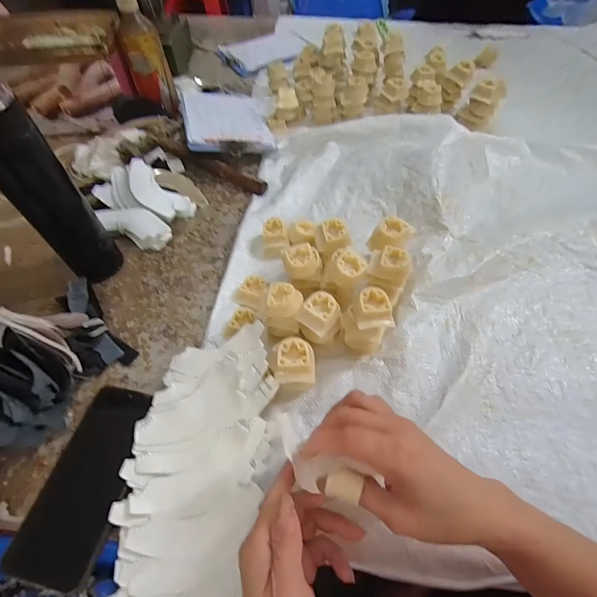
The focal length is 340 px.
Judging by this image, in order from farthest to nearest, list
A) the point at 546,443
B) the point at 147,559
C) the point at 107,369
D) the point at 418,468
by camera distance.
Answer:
the point at 107,369 → the point at 546,443 → the point at 147,559 → the point at 418,468

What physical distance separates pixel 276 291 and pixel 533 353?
301mm

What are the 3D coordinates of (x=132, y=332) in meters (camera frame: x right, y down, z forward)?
(-0.204, 0.042, 0.419)

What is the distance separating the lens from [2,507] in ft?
1.033

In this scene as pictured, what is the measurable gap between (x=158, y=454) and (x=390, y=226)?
0.346m

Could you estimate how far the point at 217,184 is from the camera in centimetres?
57.2

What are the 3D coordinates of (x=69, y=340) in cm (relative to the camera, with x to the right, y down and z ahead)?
(-25.2, 4.7, 37.6)

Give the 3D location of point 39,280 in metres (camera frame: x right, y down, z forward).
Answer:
(-0.358, -0.025, 0.472)

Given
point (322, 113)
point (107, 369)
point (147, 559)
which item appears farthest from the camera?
point (322, 113)

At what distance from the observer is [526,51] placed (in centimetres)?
78.0

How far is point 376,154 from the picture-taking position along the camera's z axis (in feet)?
1.777

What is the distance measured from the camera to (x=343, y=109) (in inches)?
25.60

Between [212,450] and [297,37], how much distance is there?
94.0 centimetres

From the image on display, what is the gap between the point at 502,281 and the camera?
44.1 centimetres

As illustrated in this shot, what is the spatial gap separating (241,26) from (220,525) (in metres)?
1.138

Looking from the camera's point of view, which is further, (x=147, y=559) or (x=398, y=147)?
(x=398, y=147)

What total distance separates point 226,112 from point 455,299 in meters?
0.540

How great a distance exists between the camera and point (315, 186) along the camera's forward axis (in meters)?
0.540

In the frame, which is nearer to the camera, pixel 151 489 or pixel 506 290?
pixel 151 489

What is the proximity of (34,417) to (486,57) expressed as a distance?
1.054 meters

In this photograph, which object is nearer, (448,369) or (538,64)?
(448,369)

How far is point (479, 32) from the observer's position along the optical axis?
872 millimetres

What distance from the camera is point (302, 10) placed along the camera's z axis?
196.2 cm
